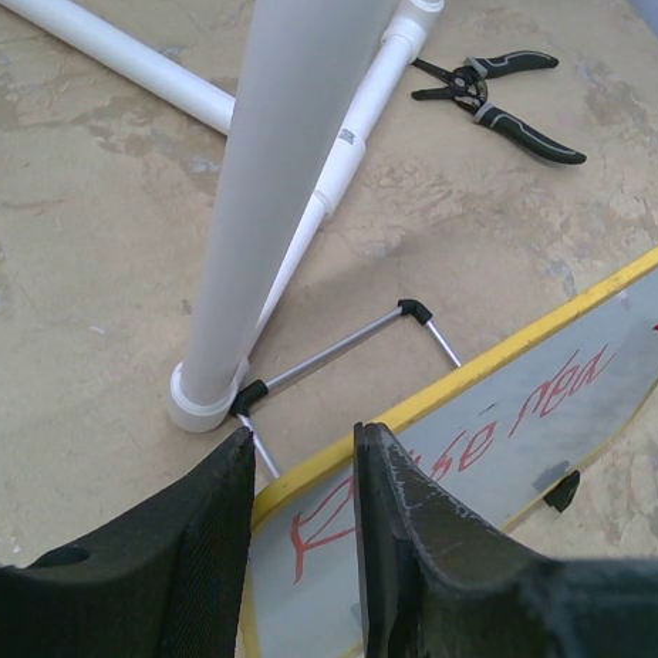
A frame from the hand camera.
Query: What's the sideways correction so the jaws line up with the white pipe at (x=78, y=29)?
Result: left: 0.167 m
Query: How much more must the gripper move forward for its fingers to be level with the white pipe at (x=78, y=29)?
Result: around 0.335 m
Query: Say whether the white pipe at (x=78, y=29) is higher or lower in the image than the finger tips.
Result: higher
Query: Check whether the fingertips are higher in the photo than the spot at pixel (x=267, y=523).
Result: yes
